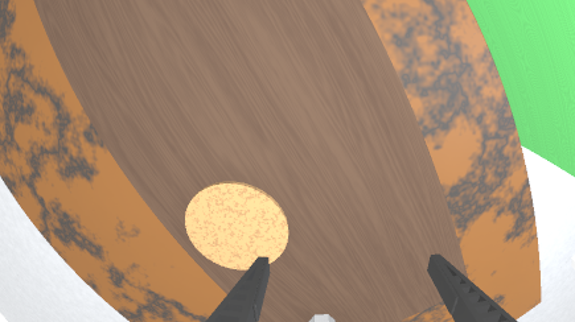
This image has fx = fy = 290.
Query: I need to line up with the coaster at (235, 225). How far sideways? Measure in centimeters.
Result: Left by 8.3 cm.
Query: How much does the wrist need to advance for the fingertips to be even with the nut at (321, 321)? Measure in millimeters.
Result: 114 mm.
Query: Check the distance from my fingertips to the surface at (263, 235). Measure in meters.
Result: 0.127 m.
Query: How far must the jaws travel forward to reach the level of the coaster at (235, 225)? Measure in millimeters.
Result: 100 mm.
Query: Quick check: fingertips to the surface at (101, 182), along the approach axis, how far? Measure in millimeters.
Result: 93 mm.
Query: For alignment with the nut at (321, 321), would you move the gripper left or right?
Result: Left.
